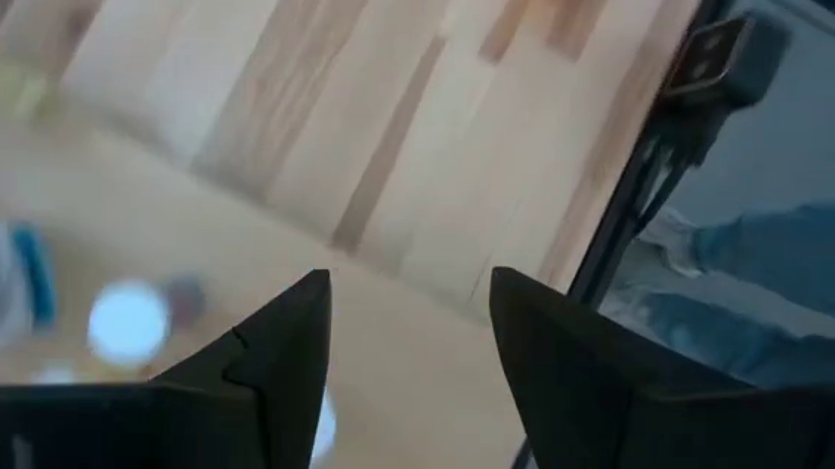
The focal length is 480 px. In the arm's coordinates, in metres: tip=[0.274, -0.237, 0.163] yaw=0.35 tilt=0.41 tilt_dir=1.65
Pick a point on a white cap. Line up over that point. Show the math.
White cap: at (130, 323)
Going straight down, the gripper lands at: (359, 258)
Error right in the image ≈ -0.086 m
Error up in the image ≈ -0.019 m
Image right, in the arm's axes = (cos(yaw), sin(yaw)) = (cos(0.35), sin(0.35)) = (0.939, 0.343)
Image up, in the arm's axes = (-sin(yaw), cos(yaw)) = (-0.343, 0.939)
Move = error right × image right + error up × image up = -0.086 × (0.939, 0.343) + (-0.019) × (-0.343, 0.939) = (-0.074, -0.047) m
Goal = tip + move = (0.274, -0.237) + (-0.074, -0.047) = (0.200, -0.284) m
Distance to move = √((-0.074)² + (-0.047)²) = 0.088 m
Already lined up (within 0.02 m)? 0.088 ≥ 0.02, so no
